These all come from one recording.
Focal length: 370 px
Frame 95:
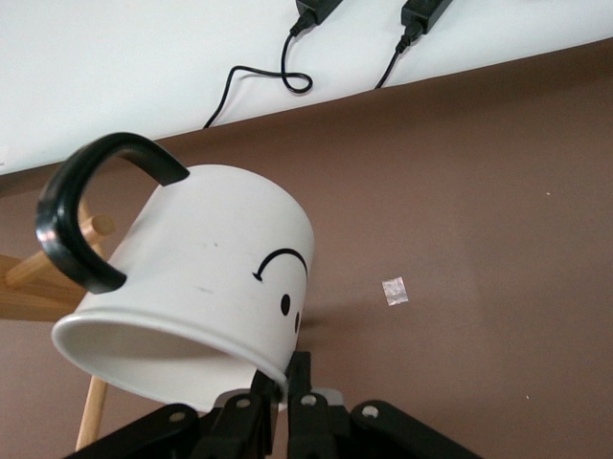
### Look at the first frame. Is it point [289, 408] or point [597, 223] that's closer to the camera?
Point [289, 408].

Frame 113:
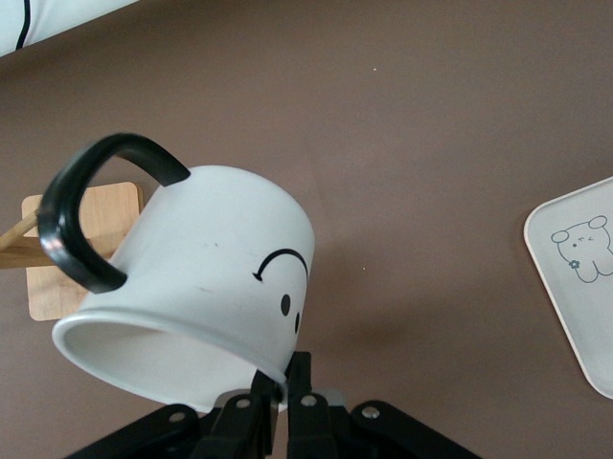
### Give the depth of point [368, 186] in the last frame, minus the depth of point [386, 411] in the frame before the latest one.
32.2 cm.

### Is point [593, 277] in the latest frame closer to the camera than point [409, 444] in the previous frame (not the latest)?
No.

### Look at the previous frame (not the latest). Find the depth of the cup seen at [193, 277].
11.7 cm.

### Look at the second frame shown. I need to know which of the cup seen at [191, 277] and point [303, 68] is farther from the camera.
Point [303, 68].

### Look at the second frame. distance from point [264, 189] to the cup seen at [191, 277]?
5.1 cm.

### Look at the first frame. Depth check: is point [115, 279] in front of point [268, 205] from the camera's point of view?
Yes.

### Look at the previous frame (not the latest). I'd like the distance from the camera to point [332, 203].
49.1 cm.

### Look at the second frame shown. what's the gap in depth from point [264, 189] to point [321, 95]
29.1 cm.

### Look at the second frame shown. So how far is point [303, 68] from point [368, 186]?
16.2 cm.

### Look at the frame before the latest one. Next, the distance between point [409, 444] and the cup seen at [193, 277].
7.8 cm.

